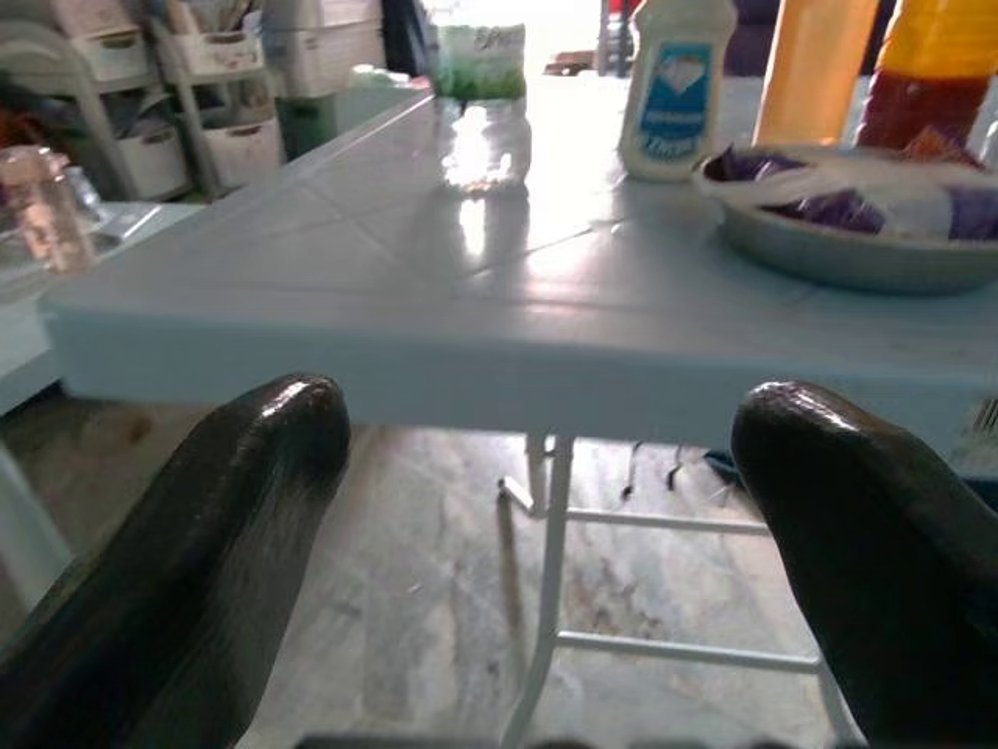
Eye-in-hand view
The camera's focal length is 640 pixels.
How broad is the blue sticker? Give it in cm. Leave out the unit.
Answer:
3.9
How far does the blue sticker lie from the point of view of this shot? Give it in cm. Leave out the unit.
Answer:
40.1
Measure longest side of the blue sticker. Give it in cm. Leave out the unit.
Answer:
6.8
